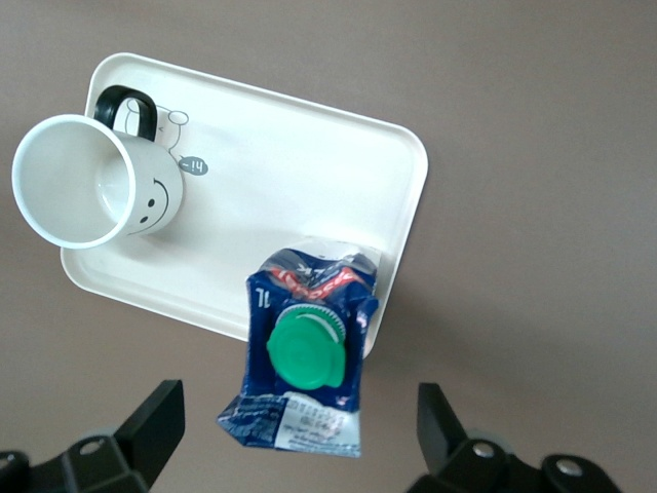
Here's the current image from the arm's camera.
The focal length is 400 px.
**Question:** Would the cup be left of centre in a horizontally flipped copy of this image?
(A) no (B) yes
**Answer:** (A)

**Question:** If horizontal pixel positions are counted from the image's right edge, is the cup's value smaller or larger than the gripper's?
(A) larger (B) smaller
**Answer:** (A)

